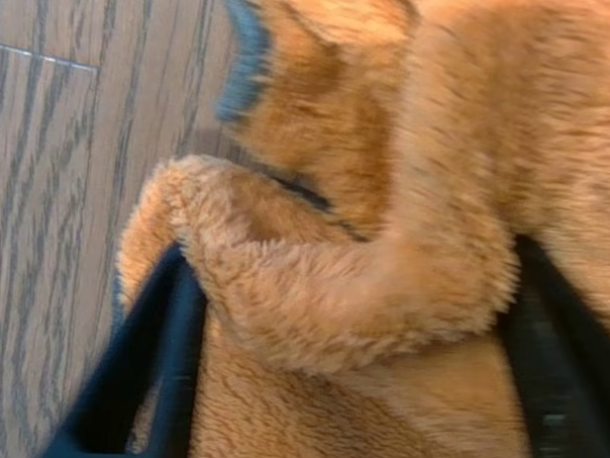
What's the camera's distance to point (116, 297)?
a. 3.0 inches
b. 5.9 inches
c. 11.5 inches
b.

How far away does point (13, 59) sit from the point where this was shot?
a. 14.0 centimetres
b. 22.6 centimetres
a.

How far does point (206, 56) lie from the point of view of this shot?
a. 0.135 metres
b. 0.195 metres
a.

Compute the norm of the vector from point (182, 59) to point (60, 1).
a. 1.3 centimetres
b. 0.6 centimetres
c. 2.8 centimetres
c.

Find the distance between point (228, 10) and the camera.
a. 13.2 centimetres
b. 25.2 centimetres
a.

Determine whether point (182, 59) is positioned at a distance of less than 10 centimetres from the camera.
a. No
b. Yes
a.

